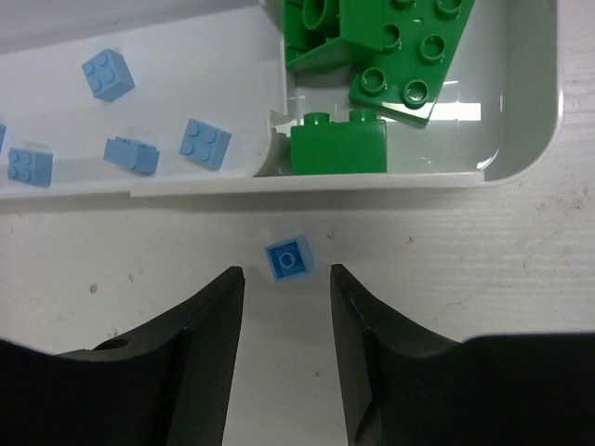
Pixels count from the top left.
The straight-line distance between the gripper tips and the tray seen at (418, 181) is 6.7 cm.
